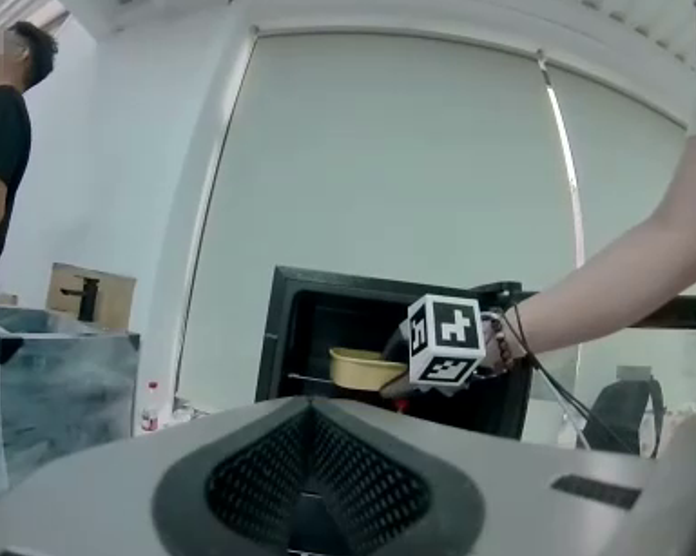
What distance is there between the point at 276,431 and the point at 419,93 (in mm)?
1539

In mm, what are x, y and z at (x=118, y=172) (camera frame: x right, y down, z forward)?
(-998, -470, 901)

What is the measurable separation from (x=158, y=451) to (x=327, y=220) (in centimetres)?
109.2

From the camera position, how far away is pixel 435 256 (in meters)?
1.103

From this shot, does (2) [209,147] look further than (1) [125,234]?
Yes

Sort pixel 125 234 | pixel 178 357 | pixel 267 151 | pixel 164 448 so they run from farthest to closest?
pixel 267 151
pixel 178 357
pixel 125 234
pixel 164 448

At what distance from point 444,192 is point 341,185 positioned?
1.457ft

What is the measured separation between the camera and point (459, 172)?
1155 millimetres

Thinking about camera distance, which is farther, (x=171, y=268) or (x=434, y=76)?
(x=434, y=76)

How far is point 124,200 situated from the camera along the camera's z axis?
0.884 m

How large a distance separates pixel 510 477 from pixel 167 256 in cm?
111.5

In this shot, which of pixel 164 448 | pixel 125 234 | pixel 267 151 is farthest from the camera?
pixel 267 151

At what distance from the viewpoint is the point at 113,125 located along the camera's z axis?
0.938 metres

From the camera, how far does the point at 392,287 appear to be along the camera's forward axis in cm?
42.3

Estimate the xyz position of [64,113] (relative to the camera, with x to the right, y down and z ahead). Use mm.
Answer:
(-1676, -1017, 952)

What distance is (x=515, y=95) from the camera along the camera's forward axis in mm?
1239

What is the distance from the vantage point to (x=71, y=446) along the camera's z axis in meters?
0.467

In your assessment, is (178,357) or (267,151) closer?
(178,357)

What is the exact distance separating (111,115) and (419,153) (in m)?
1.558

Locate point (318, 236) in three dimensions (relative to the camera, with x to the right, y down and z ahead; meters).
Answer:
(-0.119, -0.170, 1.098)

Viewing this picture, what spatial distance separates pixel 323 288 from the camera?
16.33 inches

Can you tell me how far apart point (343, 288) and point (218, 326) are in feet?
2.736

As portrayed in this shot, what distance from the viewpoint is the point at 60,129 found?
935 mm
